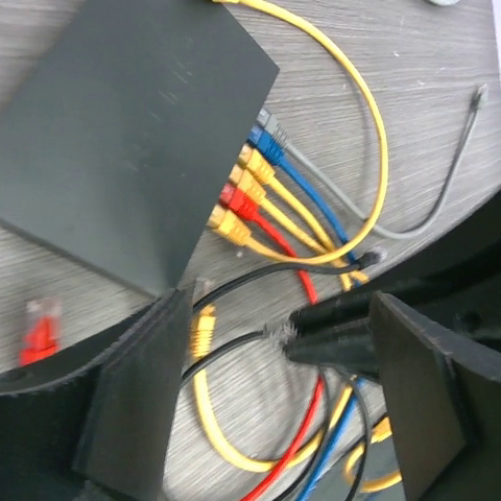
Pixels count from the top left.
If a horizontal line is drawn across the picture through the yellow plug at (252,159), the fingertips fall below it.
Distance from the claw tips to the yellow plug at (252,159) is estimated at 0.126 m.
